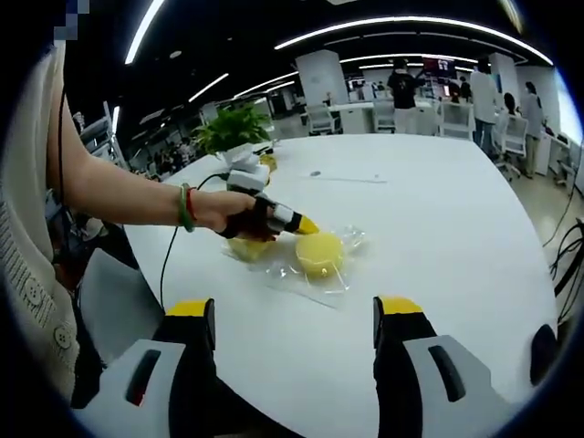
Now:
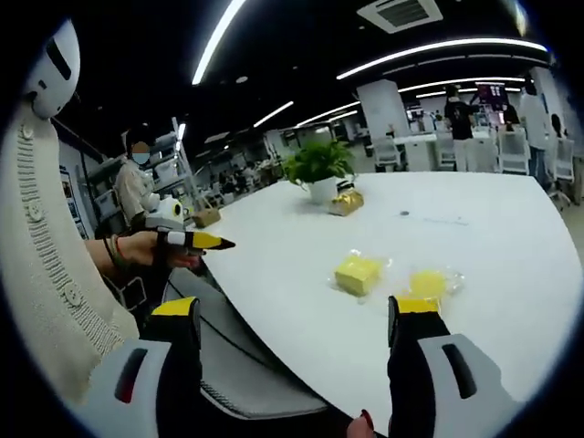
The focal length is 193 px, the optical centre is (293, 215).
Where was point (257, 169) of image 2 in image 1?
[193, 144]
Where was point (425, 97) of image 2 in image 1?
[369, 68]
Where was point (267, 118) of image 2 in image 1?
[202, 91]
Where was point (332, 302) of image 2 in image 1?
[225, 270]
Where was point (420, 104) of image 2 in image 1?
[363, 75]
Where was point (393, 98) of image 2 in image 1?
[334, 68]
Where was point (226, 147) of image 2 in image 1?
[162, 125]
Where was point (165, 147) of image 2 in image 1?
[98, 133]
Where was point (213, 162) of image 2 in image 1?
[150, 143]
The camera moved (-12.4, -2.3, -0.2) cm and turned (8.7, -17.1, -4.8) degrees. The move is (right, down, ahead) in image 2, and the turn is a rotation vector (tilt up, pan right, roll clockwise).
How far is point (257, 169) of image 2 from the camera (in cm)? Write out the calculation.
Match in image 1: (193, 144)
Lens distortion: too large to triangulate
Depth by eye ≈ 559.4 cm
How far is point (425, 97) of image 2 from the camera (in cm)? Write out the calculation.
Match in image 1: (369, 68)
Lens distortion: too large to triangulate
Depth by eye ≈ 392.2 cm
